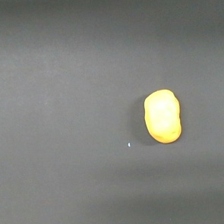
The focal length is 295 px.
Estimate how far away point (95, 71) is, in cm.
54.0
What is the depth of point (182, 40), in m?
0.529
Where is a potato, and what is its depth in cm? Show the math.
Location: (162, 116)
Edge pixels: (160, 90), (164, 144)
Apparent span = √((164 - 160)² + (144 - 90)²) = 54 px
Actual span ≈ 9.5 cm
Depth = focal length · actual span / apparent span = 295 · 9.5 / 54 = 51.9 cm
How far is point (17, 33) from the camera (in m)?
0.537
